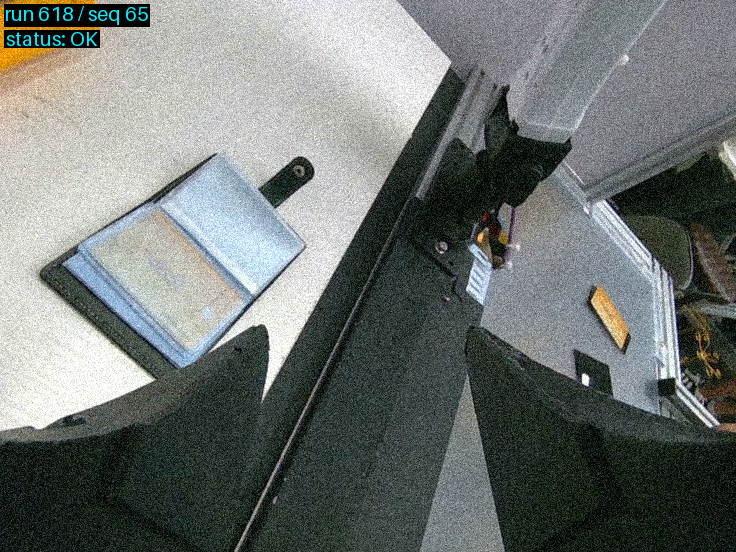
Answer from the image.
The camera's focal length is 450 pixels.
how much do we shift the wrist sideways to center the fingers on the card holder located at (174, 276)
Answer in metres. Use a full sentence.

Laterally, the card holder located at (174, 276) lies away from the gripper tips by 0.129 m left.

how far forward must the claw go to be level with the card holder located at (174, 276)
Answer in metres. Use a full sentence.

To be level with the card holder located at (174, 276), the gripper must still advance 0.110 m.

